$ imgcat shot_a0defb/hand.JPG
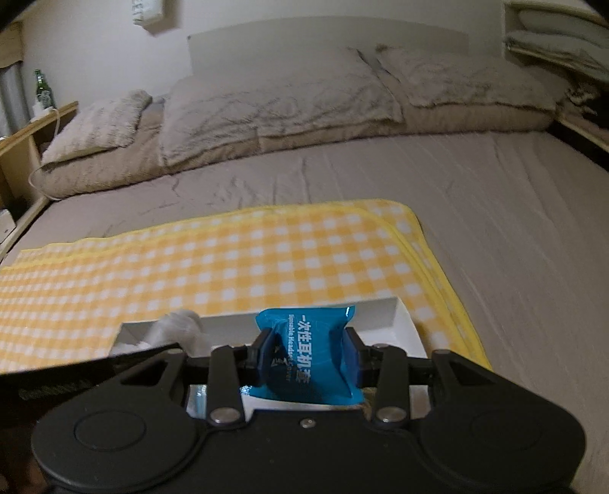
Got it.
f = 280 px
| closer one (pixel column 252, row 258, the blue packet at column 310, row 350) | the blue packet at column 310, row 350 |
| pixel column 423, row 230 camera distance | 42.5 centimetres |
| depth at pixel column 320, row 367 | 12.1 centimetres |
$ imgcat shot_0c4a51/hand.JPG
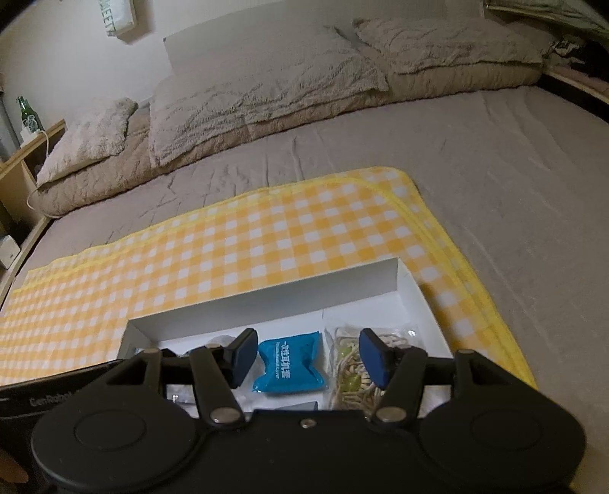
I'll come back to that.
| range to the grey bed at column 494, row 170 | 40.5 centimetres |
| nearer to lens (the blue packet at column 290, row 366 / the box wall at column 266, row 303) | the blue packet |
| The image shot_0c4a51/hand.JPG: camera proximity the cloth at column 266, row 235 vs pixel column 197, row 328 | pixel column 197, row 328 |
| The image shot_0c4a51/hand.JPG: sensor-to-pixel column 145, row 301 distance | 36.8 centimetres |
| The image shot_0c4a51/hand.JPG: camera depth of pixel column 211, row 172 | 61.0 centimetres |
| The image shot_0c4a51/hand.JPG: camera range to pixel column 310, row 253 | 36.8 centimetres |
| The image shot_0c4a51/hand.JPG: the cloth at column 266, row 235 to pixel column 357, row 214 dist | 13.5 centimetres |
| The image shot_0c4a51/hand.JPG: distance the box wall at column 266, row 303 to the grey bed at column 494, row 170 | 44.0 centimetres |
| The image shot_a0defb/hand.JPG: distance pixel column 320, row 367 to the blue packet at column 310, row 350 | 0.9 centimetres |
